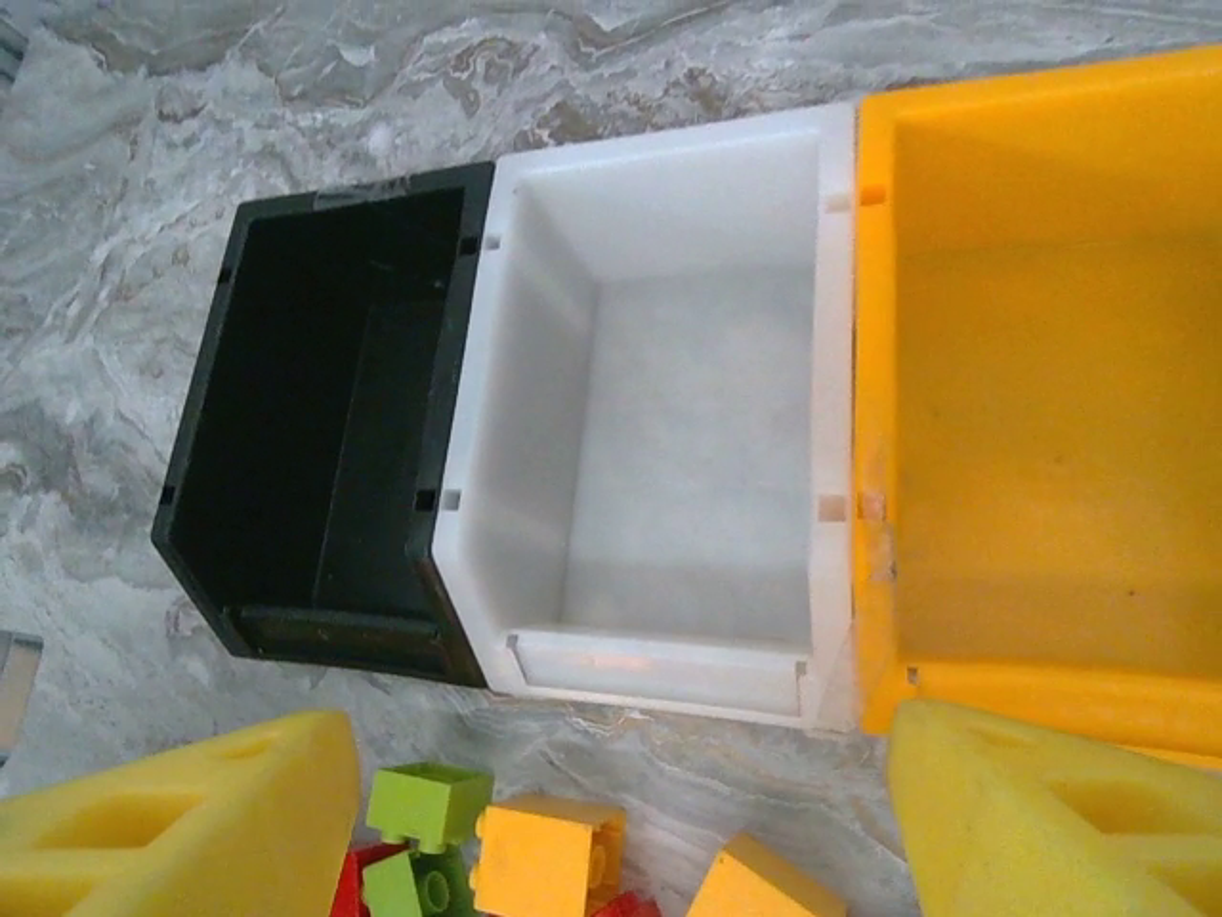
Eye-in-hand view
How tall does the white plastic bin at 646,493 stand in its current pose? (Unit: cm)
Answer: ~7.9 cm
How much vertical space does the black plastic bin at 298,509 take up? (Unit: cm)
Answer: ~7.9 cm
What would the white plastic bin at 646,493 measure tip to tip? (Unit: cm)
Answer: ~18.2 cm
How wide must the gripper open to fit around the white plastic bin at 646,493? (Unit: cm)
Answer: ~11.8 cm
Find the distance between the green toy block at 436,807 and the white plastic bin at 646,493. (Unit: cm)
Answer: ~13.3 cm
